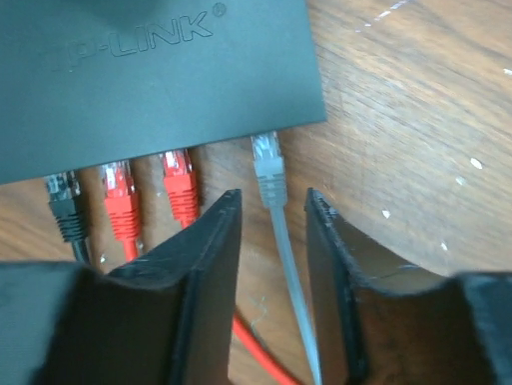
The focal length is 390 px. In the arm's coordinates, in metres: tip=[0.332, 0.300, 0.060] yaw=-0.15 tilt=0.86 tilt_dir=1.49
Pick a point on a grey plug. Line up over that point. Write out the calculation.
Grey plug: at (268, 160)
Where the gripper would land: (277, 189)
Error right in the image ≈ -0.003 m
Error up in the image ≈ 0.014 m
Image right, in the arm's axes = (cos(yaw), sin(yaw)) = (cos(-0.15), sin(-0.15)) = (0.989, -0.149)
Image up, in the arm's axes = (-sin(yaw), cos(yaw)) = (0.149, 0.989)
Move = error right × image right + error up × image up = -0.003 × (0.989, -0.149) + 0.014 × (0.149, 0.989) = (-0.001, 0.014) m
Goal = tip + move = (0.332, 0.300) + (-0.001, 0.014) = (0.331, 0.314) m
Distance to move = √((-0.001)² + 0.014²) = 0.014 m
Lined up before moving (within 0.02 m)? 0.014 < 0.02, so yes
